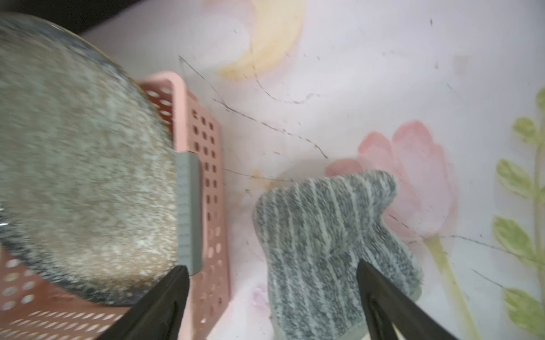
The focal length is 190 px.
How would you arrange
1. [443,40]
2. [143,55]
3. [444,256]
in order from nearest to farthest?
[444,256] < [443,40] < [143,55]

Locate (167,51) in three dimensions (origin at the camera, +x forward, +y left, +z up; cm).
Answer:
(26.9, 14.5, 15.2)

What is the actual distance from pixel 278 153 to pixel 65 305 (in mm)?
318

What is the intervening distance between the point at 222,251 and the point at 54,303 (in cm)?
24.6

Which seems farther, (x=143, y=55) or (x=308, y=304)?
(x=143, y=55)

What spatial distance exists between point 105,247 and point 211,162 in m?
0.161

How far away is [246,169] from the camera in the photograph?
213 millimetres

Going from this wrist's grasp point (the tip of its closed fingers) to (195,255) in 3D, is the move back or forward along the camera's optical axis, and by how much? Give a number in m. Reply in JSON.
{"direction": "forward", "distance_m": 0.036}

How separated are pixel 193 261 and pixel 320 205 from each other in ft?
0.318

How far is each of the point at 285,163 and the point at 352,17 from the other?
16.7cm

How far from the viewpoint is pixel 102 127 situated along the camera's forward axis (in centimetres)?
17.7

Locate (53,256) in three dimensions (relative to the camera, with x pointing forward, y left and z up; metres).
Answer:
(0.235, 0.266, -0.104)

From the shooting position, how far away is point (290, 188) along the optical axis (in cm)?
15.8

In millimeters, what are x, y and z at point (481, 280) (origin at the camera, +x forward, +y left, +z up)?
(157, -174, -88)

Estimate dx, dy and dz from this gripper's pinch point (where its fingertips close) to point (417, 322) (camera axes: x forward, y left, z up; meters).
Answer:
(-0.036, -0.045, 0.005)

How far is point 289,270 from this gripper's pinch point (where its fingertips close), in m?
0.056

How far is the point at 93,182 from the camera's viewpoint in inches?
7.81

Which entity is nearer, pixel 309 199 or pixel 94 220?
pixel 309 199

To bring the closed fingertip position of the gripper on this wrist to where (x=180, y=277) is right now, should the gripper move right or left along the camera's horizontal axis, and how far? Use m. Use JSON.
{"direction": "left", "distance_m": 0.042}

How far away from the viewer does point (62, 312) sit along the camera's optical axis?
0.744 ft

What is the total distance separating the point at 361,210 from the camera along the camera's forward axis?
0.464ft

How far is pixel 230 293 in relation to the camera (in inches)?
7.78

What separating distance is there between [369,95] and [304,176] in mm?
101

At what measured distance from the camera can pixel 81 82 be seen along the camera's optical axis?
0.166 meters

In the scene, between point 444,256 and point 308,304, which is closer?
point 308,304

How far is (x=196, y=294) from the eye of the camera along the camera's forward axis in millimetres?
136

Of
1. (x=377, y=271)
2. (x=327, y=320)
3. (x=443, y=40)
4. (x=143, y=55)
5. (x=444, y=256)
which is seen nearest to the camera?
(x=377, y=271)
